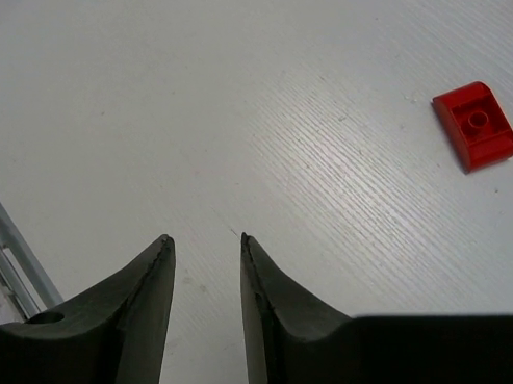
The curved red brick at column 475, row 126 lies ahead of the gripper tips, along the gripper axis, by 14 cm.
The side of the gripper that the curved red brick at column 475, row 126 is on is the right.
